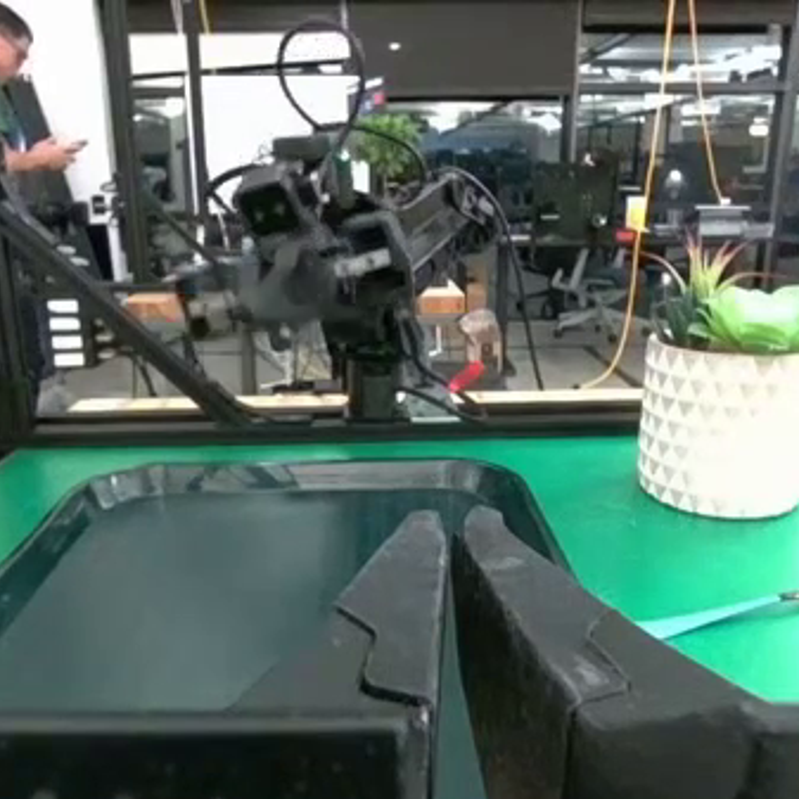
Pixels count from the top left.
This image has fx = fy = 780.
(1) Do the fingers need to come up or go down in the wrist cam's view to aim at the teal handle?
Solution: Seen from the hand camera, aiming at the teal handle calls for a shift down.
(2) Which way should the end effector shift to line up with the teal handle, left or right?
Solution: Relative to my fingers, the teal handle is on my right.
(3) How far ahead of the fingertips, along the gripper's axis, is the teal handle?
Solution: Measured along the approach axis, the fingertips are short of the teal handle by 29.8 cm.
